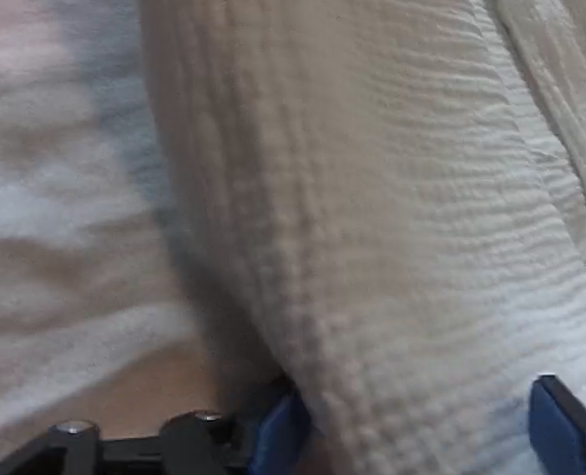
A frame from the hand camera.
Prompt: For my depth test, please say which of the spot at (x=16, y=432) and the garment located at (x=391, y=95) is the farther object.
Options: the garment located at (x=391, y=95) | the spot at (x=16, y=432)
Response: the garment located at (x=391, y=95)

